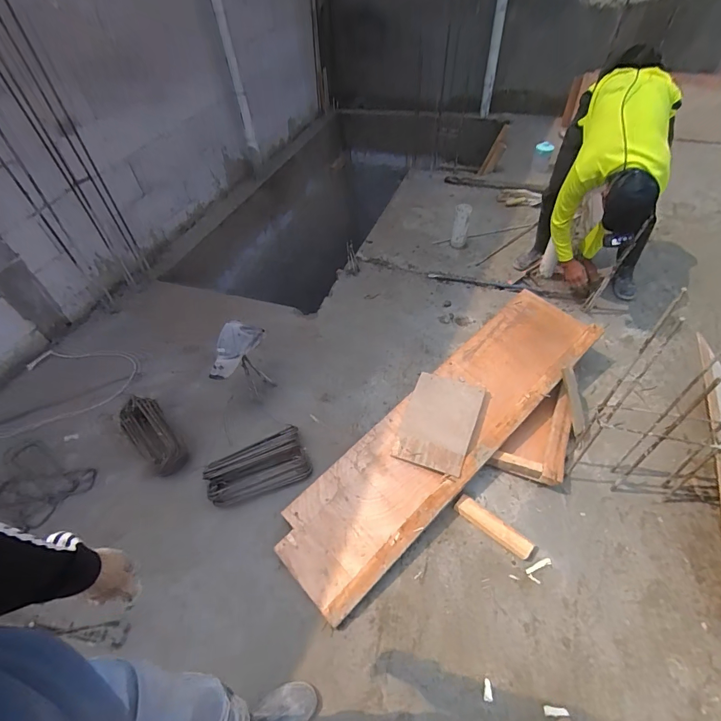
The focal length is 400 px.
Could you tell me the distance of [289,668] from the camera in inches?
44.32

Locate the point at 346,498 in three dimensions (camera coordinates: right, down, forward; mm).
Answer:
(-49, 510, 1436)

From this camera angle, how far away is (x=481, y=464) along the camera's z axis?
146.5 centimetres

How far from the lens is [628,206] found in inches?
65.66

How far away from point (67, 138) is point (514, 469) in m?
2.545

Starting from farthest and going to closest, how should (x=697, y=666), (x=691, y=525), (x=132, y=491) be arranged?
(x=132, y=491) > (x=691, y=525) > (x=697, y=666)

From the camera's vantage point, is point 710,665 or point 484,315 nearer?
point 710,665

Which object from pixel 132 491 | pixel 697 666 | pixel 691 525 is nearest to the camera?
pixel 697 666

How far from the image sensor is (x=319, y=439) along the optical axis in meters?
1.714

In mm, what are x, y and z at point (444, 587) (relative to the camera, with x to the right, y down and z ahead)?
(273, 743, 1265)

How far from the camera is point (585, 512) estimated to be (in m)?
1.404

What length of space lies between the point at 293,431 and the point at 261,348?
62.1 centimetres

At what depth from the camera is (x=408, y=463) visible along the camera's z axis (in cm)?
149.0

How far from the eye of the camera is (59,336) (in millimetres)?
2270

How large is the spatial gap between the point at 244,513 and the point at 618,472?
4.666 feet

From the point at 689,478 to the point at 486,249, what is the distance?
5.650 ft

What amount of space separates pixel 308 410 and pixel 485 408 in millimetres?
776

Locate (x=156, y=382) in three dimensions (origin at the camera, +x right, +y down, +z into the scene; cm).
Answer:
(-106.9, 11.9, 206.9)

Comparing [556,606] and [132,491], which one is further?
[132,491]

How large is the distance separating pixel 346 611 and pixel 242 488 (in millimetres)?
587

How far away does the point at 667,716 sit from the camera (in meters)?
1.024

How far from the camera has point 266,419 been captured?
1.779 m

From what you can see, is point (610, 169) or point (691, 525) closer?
point (691, 525)
